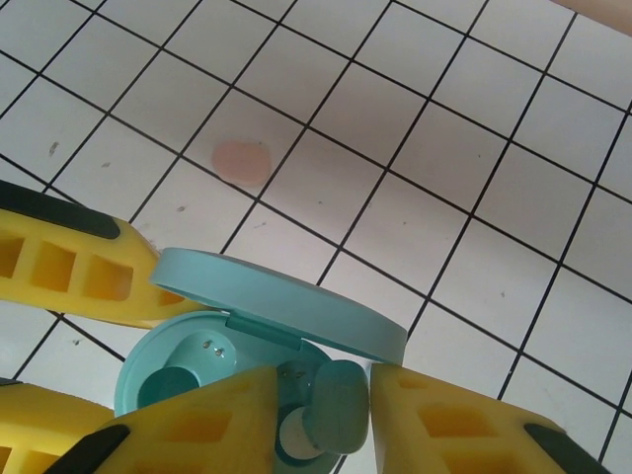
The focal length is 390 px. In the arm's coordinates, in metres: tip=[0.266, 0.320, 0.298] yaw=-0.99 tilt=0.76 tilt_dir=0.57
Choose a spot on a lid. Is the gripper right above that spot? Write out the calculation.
Lid: at (269, 298)
Spot straight below the gripper: (324, 385)
Gap right in the picture ≈ -0.011 m
Gap up in the picture ≈ 0.018 m
Picture right, in the arm's axes = (cos(yaw), sin(yaw)) = (cos(-0.99), sin(-0.99)) = (0.549, -0.836)
Picture up, in the arm's axes = (-sin(yaw), cos(yaw)) = (0.836, 0.549)
Move = gap right * picture right + gap up * picture up = -0.011 * (0.549, -0.836) + 0.018 * (0.836, 0.549) = (0.009, 0.019) m
Target = tip + move = (0.266, 0.320) + (0.009, 0.019) = (0.275, 0.339) m
Distance to move = sqrt(0.009^2 + 0.019^2) = 0.021 m
Lined up (within 0.02 m)? 0.021 >= 0.02, so no
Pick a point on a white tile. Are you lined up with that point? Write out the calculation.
White tile: at (369, 113)
Spot straight below the gripper: (324, 385)
Gap right in the picture ≈ 0.060 m
Gap up in the picture ≈ 0.267 m
Picture right, in the arm's axes = (cos(yaw), sin(yaw)) = (cos(-0.99), sin(-0.99)) = (0.549, -0.836)
Picture up, in the arm's axes = (-sin(yaw), cos(yaw)) = (0.836, 0.549)
Move = gap right * picture right + gap up * picture up = 0.060 * (0.549, -0.836) + 0.267 * (0.836, 0.549) = (0.256, 0.096) m
Target = tip + move = (0.266, 0.320) + (0.256, 0.096) = (0.522, 0.416) m
Distance to move = sqrt(0.256^2 + 0.096^2) = 0.273 m
Lined up (within 0.02 m)? 0.273 >= 0.02, so no
